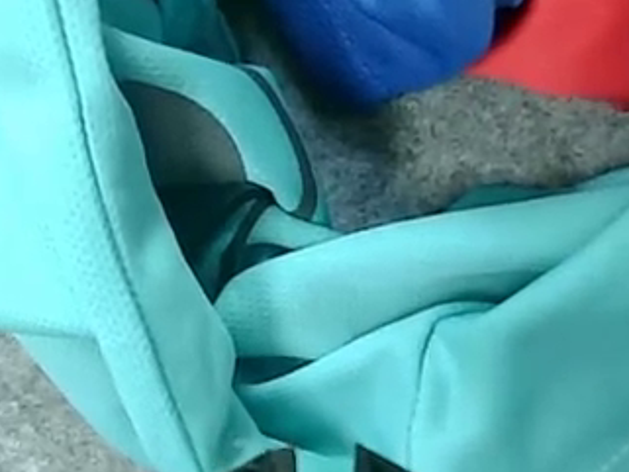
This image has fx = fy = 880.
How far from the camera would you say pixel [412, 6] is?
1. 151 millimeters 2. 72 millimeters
1

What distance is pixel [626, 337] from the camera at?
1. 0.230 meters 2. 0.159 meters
2

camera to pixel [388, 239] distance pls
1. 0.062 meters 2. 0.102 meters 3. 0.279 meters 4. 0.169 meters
4

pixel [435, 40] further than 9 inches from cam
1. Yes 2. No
2

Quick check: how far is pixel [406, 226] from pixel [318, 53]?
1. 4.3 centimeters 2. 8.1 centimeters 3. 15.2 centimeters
1

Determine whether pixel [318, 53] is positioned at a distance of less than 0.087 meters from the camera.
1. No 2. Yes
1

